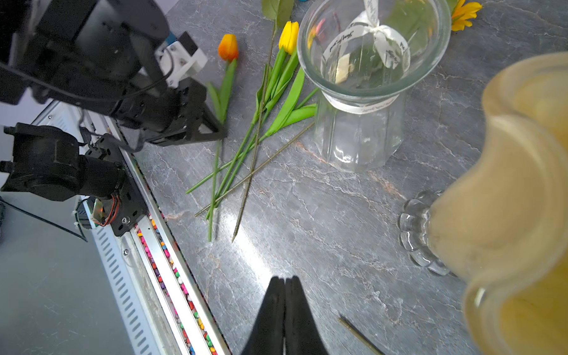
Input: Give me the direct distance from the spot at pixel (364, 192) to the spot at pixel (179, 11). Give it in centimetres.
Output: Roughly 52.9 cm.
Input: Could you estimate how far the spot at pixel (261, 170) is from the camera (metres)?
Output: Roughly 0.335 m.
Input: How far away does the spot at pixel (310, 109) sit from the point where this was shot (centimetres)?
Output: Roughly 32.1 cm.
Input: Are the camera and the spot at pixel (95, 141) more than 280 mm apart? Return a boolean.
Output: True
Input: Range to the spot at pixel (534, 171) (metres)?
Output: Roughly 0.065 m.
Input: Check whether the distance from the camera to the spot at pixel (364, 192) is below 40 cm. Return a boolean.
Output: True
